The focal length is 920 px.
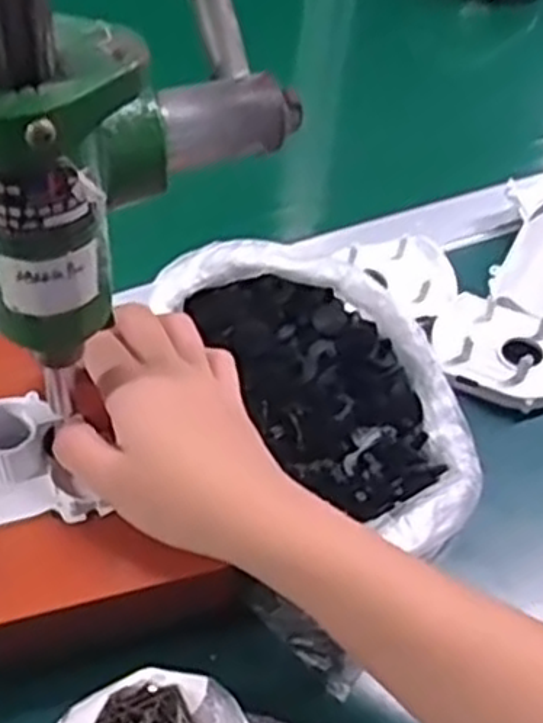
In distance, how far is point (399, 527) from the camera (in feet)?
1.463

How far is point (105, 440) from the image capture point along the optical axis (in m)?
0.374

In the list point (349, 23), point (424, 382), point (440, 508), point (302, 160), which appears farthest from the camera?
point (302, 160)

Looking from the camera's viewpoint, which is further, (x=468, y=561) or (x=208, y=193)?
(x=208, y=193)

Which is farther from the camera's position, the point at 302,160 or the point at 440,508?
the point at 302,160

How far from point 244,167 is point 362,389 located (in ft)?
2.207

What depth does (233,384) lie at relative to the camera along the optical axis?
0.422m

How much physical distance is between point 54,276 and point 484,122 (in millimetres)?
807

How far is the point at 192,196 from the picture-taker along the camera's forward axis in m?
1.152

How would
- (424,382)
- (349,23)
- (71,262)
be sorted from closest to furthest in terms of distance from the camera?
(71,262), (424,382), (349,23)

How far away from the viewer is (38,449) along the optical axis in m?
0.395

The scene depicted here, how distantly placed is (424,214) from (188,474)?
33.3cm

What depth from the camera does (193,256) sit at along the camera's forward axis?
511 mm

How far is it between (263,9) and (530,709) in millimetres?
872

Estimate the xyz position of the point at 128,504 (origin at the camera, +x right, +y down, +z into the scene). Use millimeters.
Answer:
(-59, 59, 371)

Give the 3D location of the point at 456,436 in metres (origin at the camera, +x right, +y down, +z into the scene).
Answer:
(0.100, 0.041, 0.503)

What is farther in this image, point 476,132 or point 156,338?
point 476,132

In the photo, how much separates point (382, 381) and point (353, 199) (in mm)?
654

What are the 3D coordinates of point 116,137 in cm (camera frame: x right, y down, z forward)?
(-5.0, -7.1, 29.8)

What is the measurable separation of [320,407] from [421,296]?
0.363 ft

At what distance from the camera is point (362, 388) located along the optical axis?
523 millimetres

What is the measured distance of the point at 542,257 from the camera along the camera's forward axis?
58.0cm

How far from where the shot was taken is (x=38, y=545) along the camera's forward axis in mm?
381
